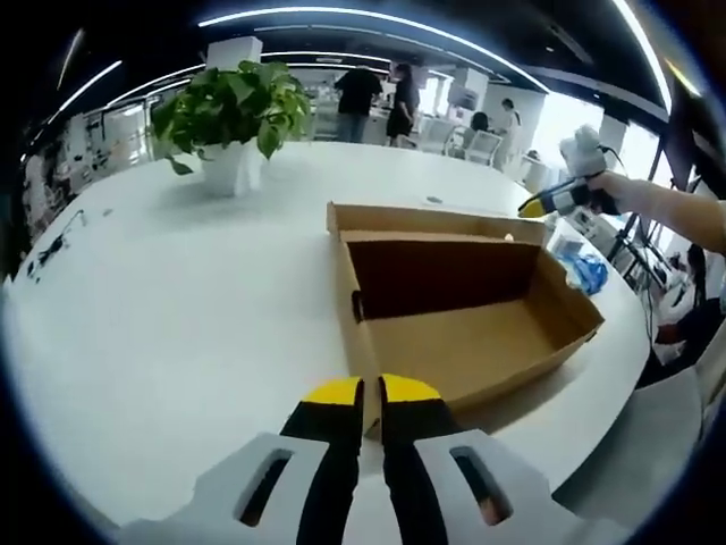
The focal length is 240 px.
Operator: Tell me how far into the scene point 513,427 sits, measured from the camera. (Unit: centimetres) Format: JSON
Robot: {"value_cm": 17.5}
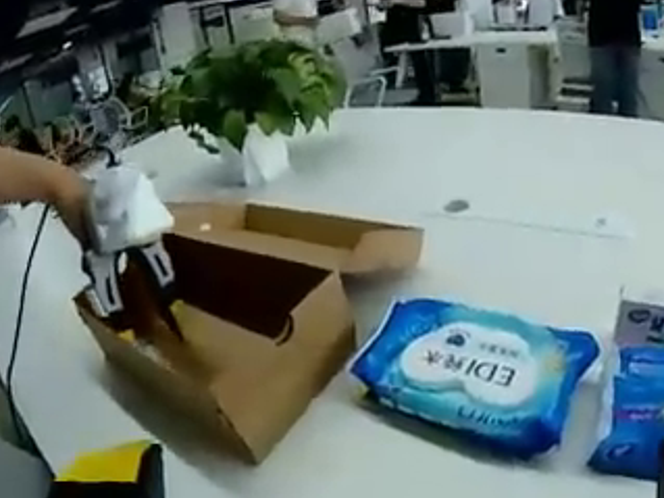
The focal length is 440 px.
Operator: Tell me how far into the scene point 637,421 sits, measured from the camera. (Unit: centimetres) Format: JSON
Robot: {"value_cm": 21.5}
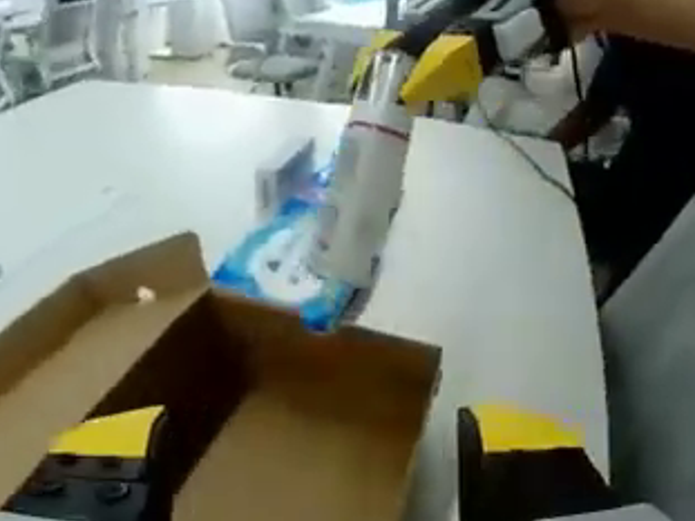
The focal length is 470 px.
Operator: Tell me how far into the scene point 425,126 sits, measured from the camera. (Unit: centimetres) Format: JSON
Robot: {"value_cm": 83.5}
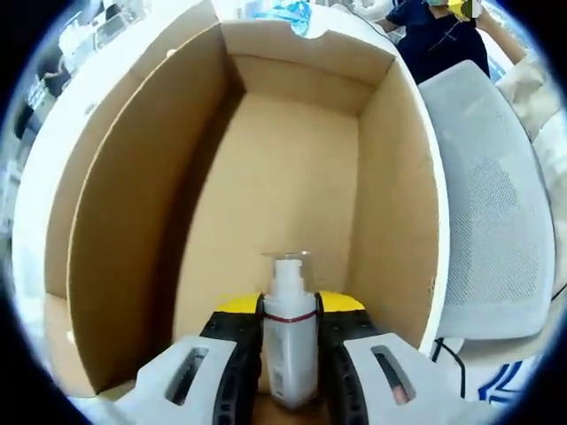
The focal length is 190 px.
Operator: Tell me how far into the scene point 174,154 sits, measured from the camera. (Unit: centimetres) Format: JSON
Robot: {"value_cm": 11.3}
